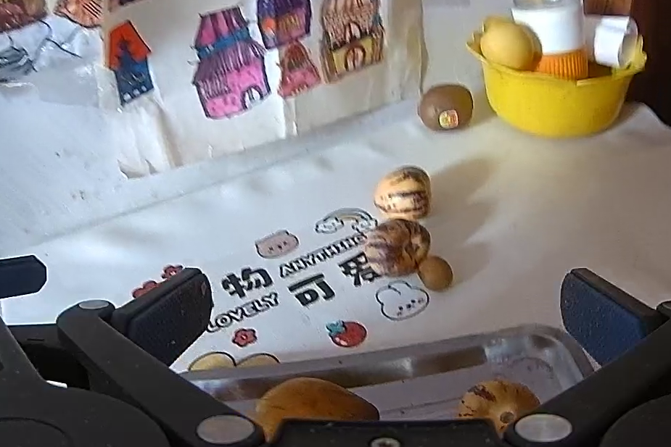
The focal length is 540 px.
the yellow fruit located at [508, 44]_width = 0.066m
the kiwi located at [447, 108]_width = 0.066m
estimated depth of the yellow fruit located at [508, 44] = 0.555m
the white printed cloth located at [561, 195] or the small brown round fruit located at [438, 272] farther away = the white printed cloth
camera range to the yellow bowl located at [554, 97] = 0.560m
